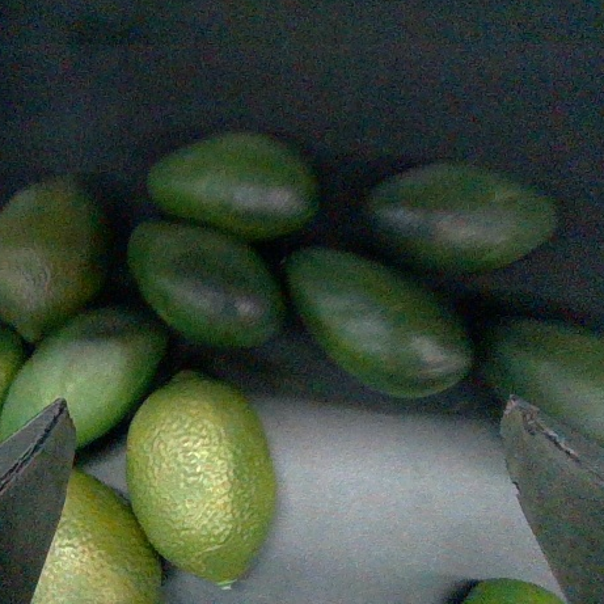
How far would the fingers have to move in a straight line to touch the yellow fruit seen at <202, 486>? Measure in inches. Tell me briefly.
=> About 4.5 in.
